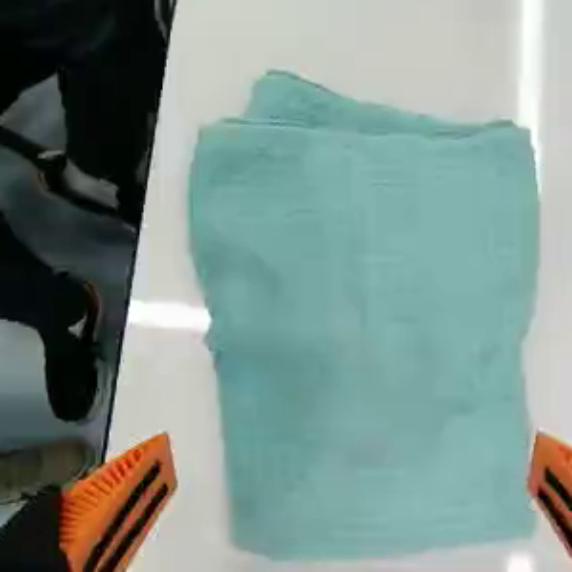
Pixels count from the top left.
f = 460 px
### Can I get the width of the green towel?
16.6 centimeters.

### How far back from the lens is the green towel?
24.1 centimeters.

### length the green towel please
24.1 centimeters.

